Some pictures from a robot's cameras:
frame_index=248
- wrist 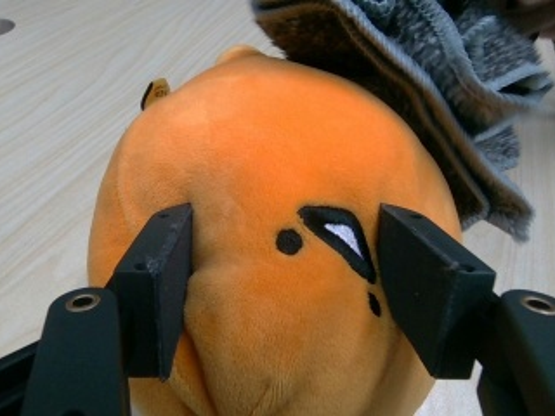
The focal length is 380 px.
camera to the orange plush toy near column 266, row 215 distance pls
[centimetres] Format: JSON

{"estimate_cm": 8.8}

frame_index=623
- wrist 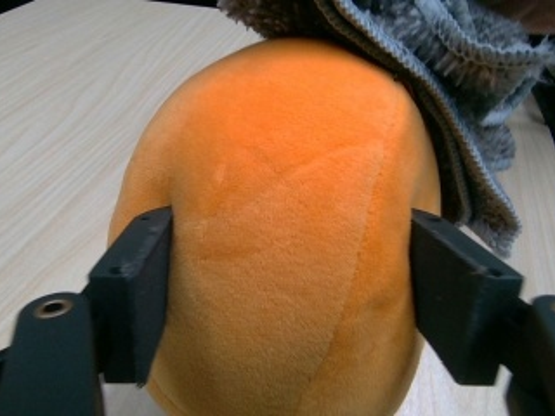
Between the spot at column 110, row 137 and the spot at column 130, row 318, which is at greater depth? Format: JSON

{"estimate": "spot at column 110, row 137"}

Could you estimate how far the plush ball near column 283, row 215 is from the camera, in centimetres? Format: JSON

{"estimate_cm": 7.7}

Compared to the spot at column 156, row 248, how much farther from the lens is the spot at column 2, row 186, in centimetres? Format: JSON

{"estimate_cm": 15.4}

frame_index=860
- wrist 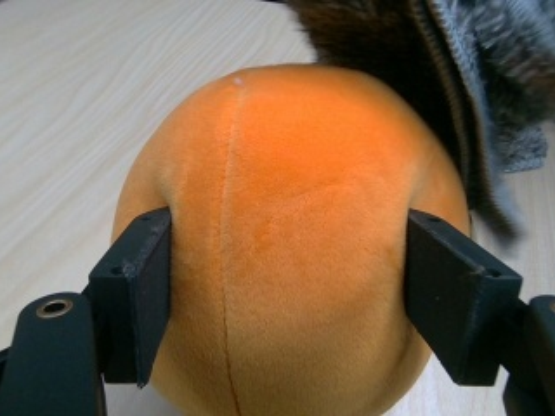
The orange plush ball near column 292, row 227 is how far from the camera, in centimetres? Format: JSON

{"estimate_cm": 8.3}

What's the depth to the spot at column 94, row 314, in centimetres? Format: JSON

{"estimate_cm": 6.4}

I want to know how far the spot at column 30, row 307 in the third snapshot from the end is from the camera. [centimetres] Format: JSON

{"estimate_cm": 15.9}

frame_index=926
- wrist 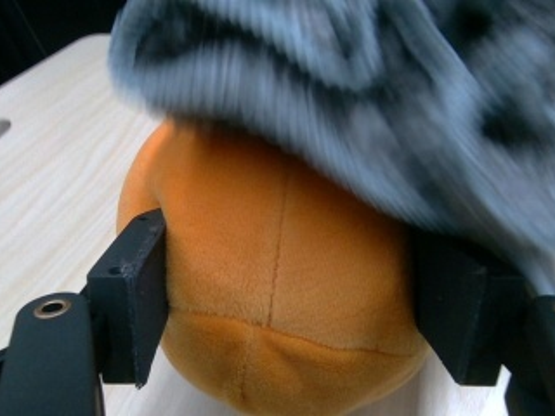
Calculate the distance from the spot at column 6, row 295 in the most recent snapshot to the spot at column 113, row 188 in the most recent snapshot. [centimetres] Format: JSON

{"estimate_cm": 10.1}

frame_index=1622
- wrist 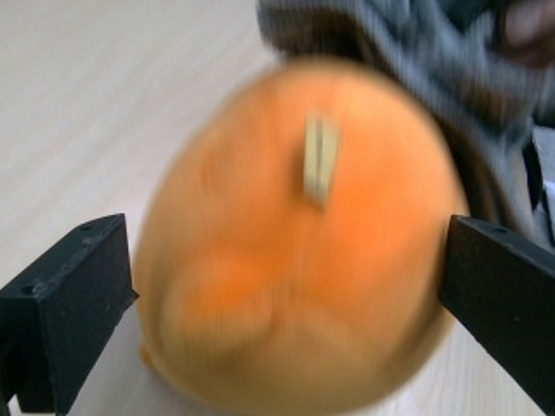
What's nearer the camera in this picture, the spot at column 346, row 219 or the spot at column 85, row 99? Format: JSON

{"estimate": "spot at column 346, row 219"}

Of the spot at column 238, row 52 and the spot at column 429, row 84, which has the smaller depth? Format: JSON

{"estimate": "spot at column 429, row 84"}

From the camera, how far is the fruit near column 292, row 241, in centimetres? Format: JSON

{"estimate_cm": 10.5}

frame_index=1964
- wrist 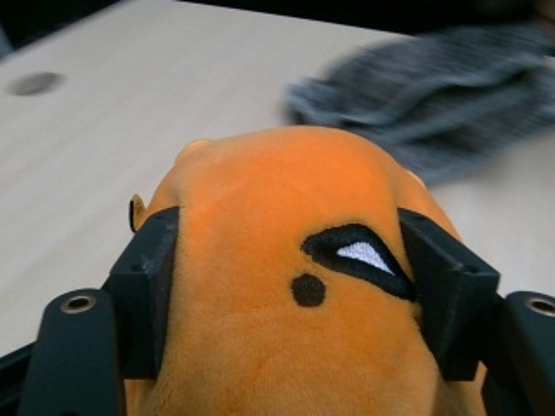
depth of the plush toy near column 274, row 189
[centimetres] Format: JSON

{"estimate_cm": 8.7}

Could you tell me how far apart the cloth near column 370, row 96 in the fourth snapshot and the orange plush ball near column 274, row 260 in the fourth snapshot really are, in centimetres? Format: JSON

{"estimate_cm": 4.1}

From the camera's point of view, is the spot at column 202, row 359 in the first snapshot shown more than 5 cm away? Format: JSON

{"estimate": true}

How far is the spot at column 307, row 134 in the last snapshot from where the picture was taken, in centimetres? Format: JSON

{"estimate_cm": 10.5}

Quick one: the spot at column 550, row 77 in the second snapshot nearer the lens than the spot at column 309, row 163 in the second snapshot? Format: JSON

{"estimate": false}

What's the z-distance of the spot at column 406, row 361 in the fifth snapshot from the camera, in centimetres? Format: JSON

{"estimate_cm": 9.7}

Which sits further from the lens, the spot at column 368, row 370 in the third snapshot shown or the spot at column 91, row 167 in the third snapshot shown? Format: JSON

{"estimate": "spot at column 91, row 167 in the third snapshot shown"}

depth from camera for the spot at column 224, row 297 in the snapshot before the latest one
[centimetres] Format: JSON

{"estimate_cm": 9.0}

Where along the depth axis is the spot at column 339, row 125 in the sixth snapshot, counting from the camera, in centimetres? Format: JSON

{"estimate_cm": 26.2}

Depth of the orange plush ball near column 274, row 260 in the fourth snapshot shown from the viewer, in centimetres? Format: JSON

{"estimate_cm": 8.3}

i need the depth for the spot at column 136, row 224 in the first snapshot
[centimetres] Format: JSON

{"estimate_cm": 9.1}

